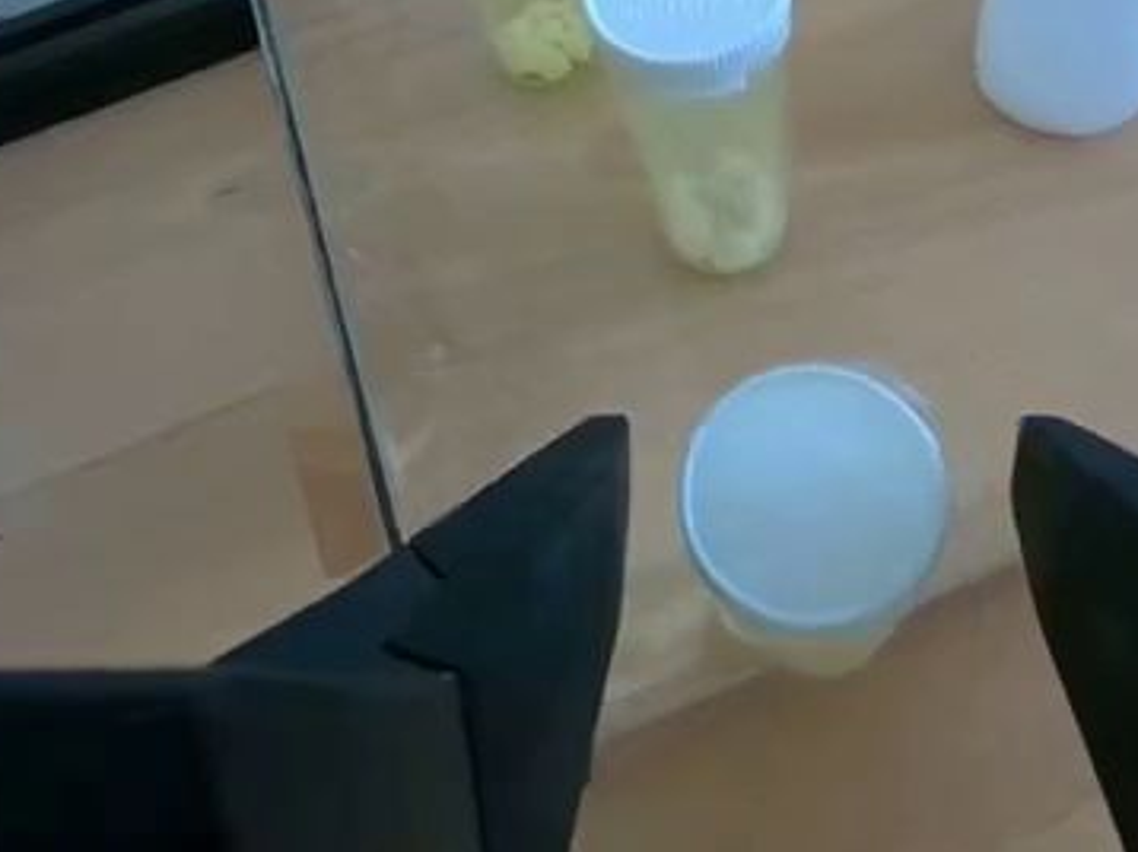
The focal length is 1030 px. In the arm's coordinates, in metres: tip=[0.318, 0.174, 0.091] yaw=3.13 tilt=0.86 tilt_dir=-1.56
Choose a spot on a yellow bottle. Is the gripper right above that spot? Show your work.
Yellow bottle: at (812, 513)
Where the gripper would land: (819, 474)
Offset right in the picture ≈ -0.001 m
Offset up in the picture ≈ -0.006 m
Picture right, in the arm's axes = (cos(yaw), sin(yaw)) = (cos(3.13), sin(3.13)) = (-1.000, 0.012)
Picture up, in the arm's axes = (-sin(yaw), cos(yaw)) = (-0.012, -1.000)
Move = offset right × picture right + offset up × picture up = -0.001 × (-1.000, 0.012) + (-0.006) × (-0.012, -1.000) = (0.001, 0.006) m
Target = tip + move = (0.318, 0.174) + (0.001, 0.006) = (0.319, 0.180) m
Length of the move = √(0.001² + 0.006²) = 0.006 m
Lined up (within 0.02 m)? 0.006 < 0.02, so yes
